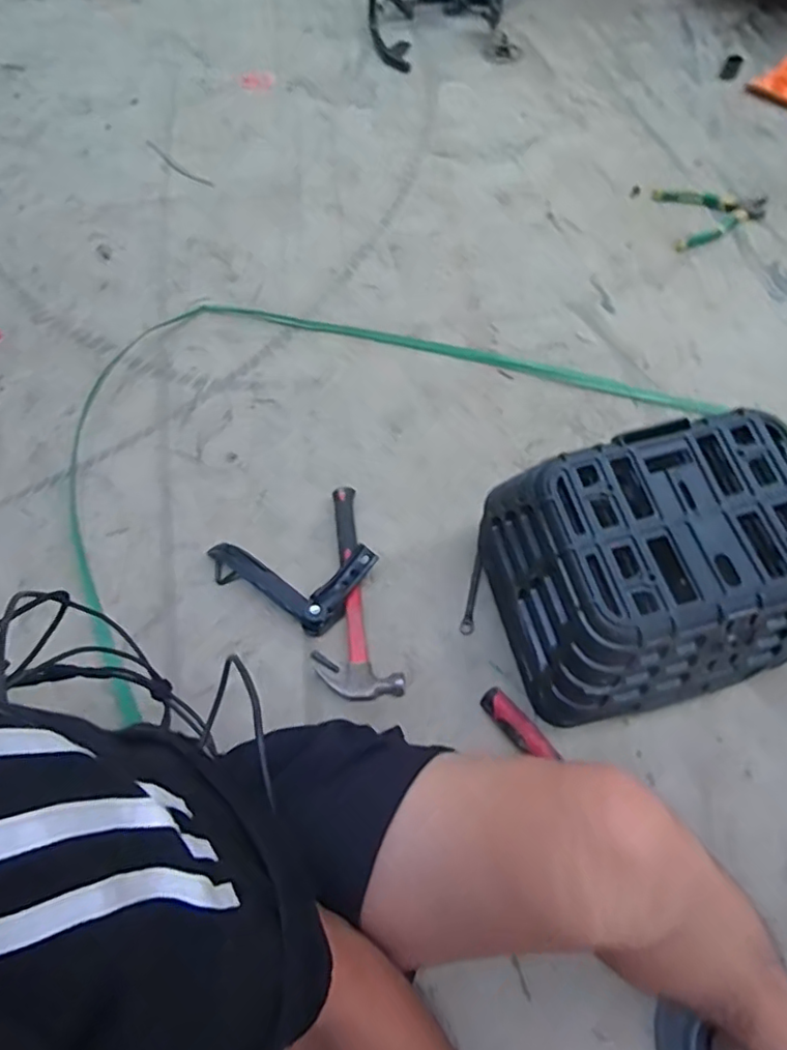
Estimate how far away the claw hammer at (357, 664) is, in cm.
78.2
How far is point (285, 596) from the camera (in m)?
0.763
